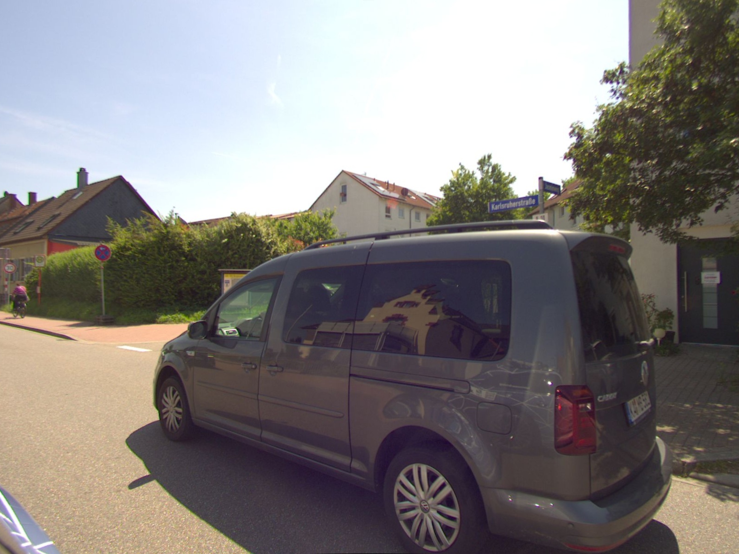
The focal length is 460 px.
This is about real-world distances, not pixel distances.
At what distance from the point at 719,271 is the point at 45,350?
13580 mm

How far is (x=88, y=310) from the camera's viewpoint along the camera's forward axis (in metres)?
18.6

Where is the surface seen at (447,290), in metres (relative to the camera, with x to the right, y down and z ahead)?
(0.41, 0.07, 2.44)

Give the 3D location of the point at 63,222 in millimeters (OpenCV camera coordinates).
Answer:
(-20883, -3646, 31581)

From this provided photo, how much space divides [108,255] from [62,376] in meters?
10.9

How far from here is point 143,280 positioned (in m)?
17.7

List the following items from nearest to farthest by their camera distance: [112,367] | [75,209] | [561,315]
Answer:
[561,315] < [112,367] < [75,209]

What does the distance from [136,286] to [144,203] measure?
20.9 m

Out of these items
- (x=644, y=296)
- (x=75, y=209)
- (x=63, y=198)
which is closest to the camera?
(x=644, y=296)

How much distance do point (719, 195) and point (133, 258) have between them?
714 inches

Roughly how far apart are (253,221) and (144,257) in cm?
444

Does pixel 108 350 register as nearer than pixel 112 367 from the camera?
No

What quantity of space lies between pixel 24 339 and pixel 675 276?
1737cm

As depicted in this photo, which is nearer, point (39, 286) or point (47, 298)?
point (47, 298)

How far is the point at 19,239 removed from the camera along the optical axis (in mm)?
33139

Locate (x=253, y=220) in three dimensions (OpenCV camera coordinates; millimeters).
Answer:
(-4851, -2314, 19352)

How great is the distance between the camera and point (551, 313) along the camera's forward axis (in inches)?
84.3

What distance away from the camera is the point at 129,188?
35.0 m

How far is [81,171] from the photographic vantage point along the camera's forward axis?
3733 centimetres

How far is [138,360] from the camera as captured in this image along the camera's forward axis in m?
9.31

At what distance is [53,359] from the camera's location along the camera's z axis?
9692mm

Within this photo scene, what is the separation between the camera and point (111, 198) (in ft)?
112

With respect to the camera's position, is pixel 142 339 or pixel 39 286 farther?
pixel 39 286
